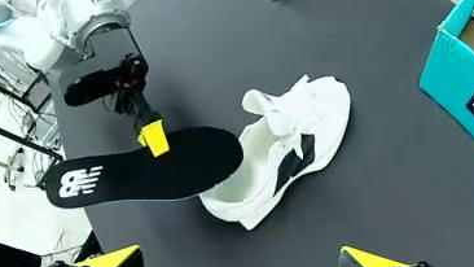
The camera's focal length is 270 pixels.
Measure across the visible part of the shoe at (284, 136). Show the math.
Physical size ≈ 24.6 cm
Endpoints: (245, 227), (309, 81)
Size in pixels = √((309 - 245)² + (227 - 81)²) = 159 px
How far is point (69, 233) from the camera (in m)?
1.557
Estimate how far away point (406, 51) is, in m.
0.440
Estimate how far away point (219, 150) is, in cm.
35.6
